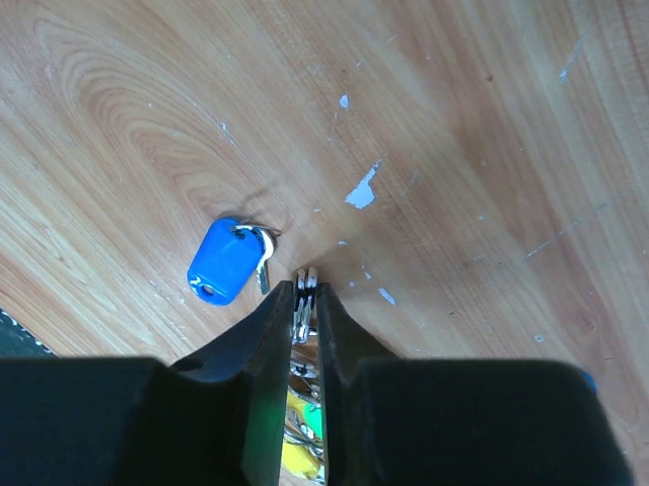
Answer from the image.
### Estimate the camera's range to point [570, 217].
That's 11.1 centimetres.

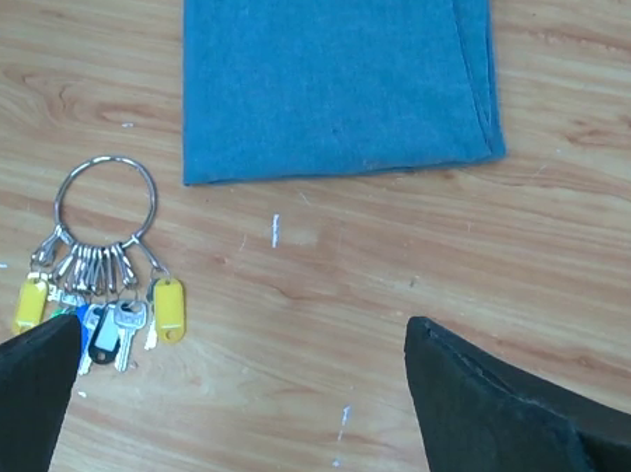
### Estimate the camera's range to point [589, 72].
That's 44.4 centimetres.

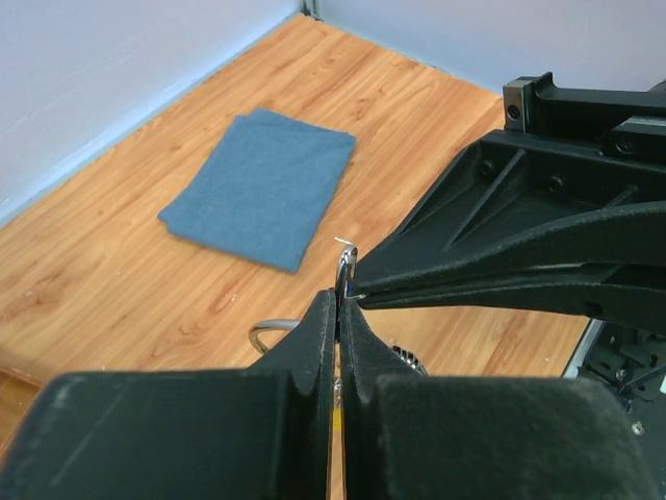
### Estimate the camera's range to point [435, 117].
That's 64.6 centimetres.

